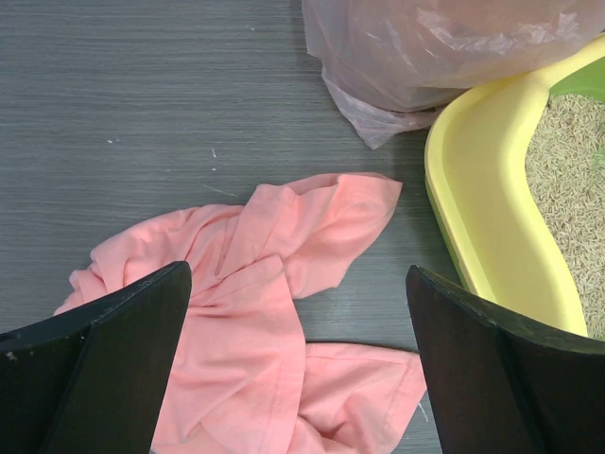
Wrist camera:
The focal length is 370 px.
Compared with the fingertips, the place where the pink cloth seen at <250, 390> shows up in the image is lower.
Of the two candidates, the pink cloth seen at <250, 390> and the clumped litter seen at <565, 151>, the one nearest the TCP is the pink cloth.
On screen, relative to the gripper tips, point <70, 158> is higher.
